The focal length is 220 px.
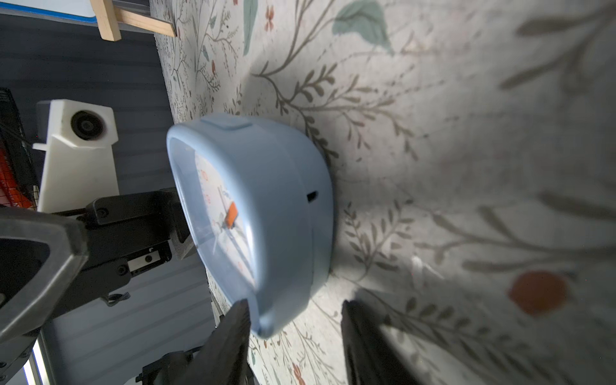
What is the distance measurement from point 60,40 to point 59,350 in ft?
2.313

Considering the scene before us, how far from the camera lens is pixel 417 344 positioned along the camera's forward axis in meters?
0.073

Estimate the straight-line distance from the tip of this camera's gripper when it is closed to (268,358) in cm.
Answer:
18.6

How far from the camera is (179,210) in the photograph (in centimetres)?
20.0

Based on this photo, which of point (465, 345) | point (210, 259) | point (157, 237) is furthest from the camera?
point (157, 237)

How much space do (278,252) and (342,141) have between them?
4.6 cm

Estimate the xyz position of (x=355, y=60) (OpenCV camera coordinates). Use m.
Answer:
(0.019, -0.040, 0.073)

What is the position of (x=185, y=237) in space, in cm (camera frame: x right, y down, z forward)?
(-10.5, 4.3, 20.2)

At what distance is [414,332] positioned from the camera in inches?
2.90

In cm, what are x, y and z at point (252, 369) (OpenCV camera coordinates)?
(-6.8, 24.9, 31.8)

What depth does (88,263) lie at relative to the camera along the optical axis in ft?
0.510

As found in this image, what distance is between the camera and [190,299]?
664 mm

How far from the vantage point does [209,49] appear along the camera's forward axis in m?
0.205

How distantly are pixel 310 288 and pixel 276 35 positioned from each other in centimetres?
11.5

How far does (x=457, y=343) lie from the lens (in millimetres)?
62

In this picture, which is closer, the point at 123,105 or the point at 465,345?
the point at 465,345

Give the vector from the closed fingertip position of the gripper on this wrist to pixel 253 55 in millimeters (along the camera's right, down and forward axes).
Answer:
(-28, -127, 37)

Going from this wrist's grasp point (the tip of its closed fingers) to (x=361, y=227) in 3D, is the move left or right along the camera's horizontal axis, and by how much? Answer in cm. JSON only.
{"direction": "right", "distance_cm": 2.4}

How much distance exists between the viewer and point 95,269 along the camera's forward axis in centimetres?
15.6

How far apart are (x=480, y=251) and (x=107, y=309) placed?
799mm

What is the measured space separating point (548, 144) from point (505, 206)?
13 mm

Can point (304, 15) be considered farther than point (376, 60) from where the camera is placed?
Yes

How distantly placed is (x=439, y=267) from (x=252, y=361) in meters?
0.340

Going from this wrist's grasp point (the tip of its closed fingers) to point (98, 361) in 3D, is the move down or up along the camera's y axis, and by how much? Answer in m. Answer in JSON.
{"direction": "down", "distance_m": 0.368}

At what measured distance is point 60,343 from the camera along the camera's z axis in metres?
0.522

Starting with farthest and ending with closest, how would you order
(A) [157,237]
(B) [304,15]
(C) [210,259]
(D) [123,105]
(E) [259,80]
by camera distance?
(D) [123,105] → (A) [157,237] → (C) [210,259] → (E) [259,80] → (B) [304,15]
